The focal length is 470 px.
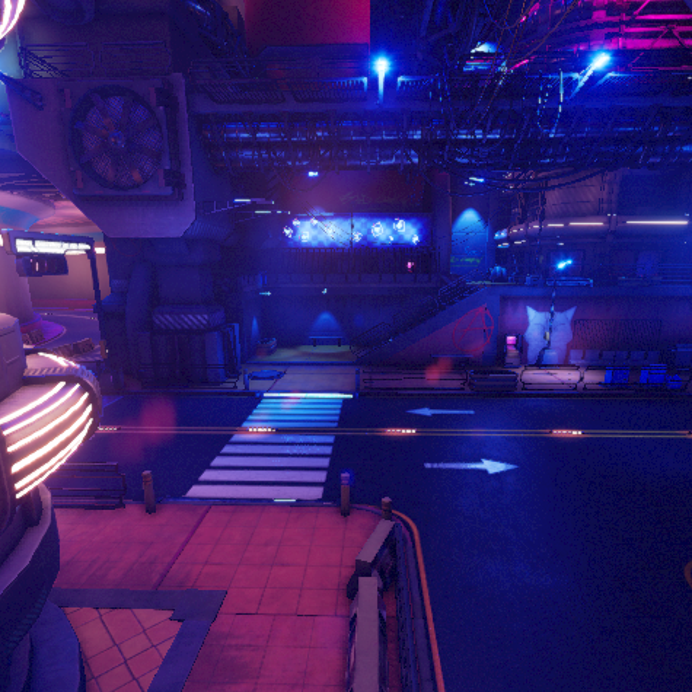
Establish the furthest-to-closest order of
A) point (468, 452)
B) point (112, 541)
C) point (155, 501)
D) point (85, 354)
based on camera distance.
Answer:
1. point (85, 354)
2. point (468, 452)
3. point (155, 501)
4. point (112, 541)

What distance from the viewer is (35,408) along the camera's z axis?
437 centimetres

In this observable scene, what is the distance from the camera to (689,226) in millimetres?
30999

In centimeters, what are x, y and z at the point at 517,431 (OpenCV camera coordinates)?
(652, 331, 1733)

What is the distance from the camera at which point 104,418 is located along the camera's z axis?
19.4 m

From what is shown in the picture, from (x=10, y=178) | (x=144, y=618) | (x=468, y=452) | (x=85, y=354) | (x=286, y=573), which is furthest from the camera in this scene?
(x=85, y=354)

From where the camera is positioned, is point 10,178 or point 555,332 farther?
point 10,178

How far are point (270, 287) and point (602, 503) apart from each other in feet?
88.6

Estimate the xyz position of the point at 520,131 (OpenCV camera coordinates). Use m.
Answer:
(7.43, -8.97, 20.56)

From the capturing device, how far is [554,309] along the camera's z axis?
27.6m

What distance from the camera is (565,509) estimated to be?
38.3 feet

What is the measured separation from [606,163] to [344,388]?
1606cm

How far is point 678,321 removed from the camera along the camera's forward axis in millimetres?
27340

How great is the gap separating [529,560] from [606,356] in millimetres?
21493

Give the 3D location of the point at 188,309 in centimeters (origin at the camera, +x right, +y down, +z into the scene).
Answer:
(-798, -174, 2411)

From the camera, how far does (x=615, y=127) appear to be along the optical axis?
808 inches

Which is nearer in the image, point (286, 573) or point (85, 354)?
point (286, 573)

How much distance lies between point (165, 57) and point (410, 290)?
19.4 metres

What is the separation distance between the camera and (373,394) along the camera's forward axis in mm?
22338

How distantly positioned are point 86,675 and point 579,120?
78.3ft

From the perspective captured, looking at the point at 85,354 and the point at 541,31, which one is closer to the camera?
the point at 541,31

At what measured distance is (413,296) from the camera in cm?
3407

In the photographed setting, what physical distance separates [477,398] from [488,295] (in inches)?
318
